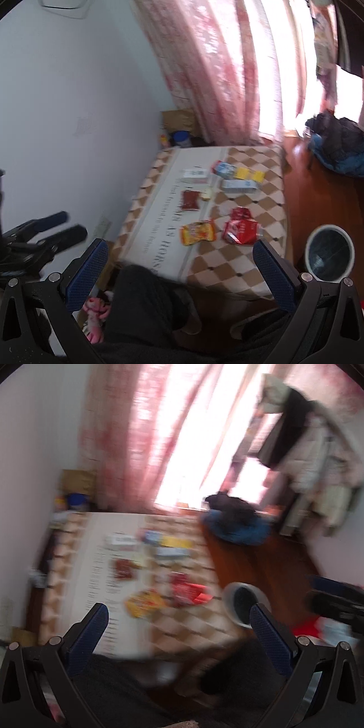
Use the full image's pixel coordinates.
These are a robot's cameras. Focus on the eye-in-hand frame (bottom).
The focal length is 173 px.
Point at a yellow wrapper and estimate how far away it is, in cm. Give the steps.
Pixel: (144, 602)
Edge pixels: (138, 592), (150, 614)
Apparent span = √((150 − 138)² + (614 − 592)²) = 25 px
Physical span ≈ 7.5 cm
Distance from the camera = focal length × physical span / apparent span = 173 × 7.5 / 25 = 51.9 cm
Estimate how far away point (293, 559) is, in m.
1.62
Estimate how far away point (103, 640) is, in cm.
40.0
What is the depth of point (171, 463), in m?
1.10
